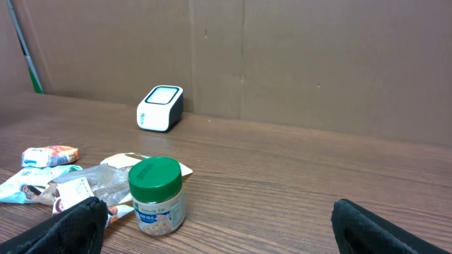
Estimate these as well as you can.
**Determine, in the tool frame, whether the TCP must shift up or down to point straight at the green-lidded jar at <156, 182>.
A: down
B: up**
A: down

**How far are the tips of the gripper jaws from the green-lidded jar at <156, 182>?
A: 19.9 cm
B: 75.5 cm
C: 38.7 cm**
A: 19.9 cm

